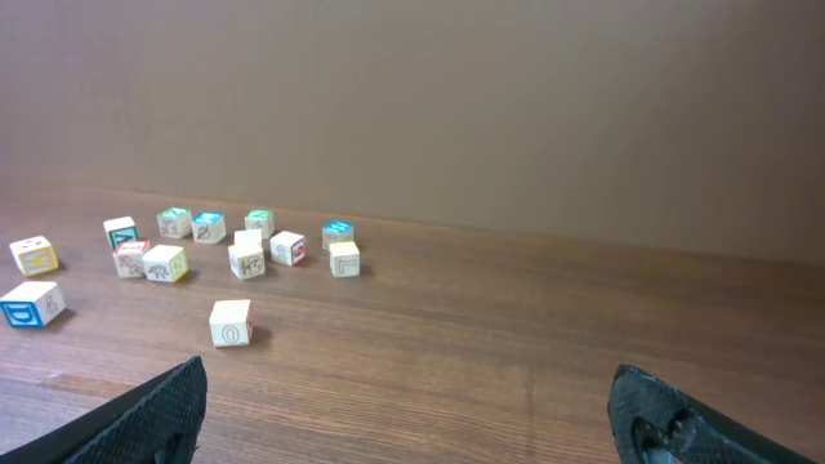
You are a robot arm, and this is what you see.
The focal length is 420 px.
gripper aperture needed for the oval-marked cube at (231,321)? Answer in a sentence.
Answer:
To grasp the oval-marked cube at (231,321), the gripper must open about 3.4 centimetres.
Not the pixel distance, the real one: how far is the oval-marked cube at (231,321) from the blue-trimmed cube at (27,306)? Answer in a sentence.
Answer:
The 3D distance between the oval-marked cube at (231,321) and the blue-trimmed cube at (27,306) comes to 18.8 centimetres.
